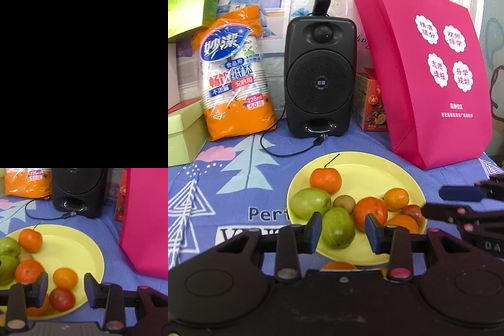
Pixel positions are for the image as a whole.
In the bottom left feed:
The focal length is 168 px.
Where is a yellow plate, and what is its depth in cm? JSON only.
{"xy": [85, 248], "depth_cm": 27.8}
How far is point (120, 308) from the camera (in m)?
0.068
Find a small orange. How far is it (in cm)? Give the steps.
Pixel: (64, 276)
Edges: (52, 275), (78, 281)
Span in the image = √((78 − 52)² + (281 − 275)²) = 27 px
Physical span ≈ 3.3 cm
Depth = focal length × physical span ÷ span in the image = 168 × 3.3 ÷ 27 = 20.5 cm
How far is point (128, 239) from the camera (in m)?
0.215
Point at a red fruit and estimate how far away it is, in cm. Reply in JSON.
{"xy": [62, 299], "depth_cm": 18.0}
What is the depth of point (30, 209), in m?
0.401
